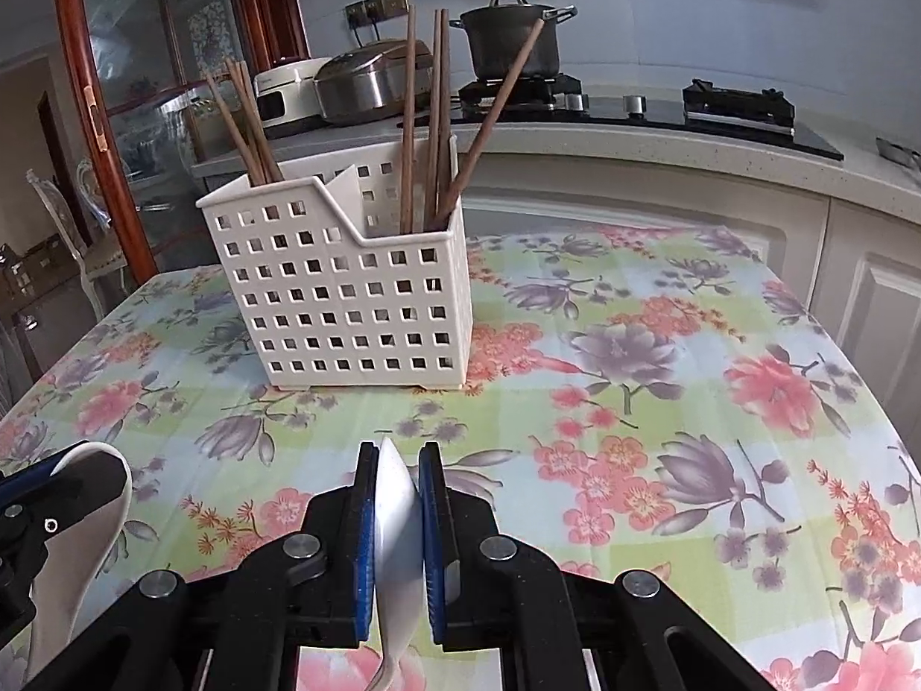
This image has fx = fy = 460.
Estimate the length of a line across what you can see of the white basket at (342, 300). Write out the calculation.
True size ≈ 16.2 cm
Opposite edges: (321, 154), (359, 385)
Apparent size = sqrt((359 - 321)^2 + (385 - 154)^2) = 234 px
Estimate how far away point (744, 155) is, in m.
0.420
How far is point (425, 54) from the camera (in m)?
1.064
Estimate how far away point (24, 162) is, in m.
3.878
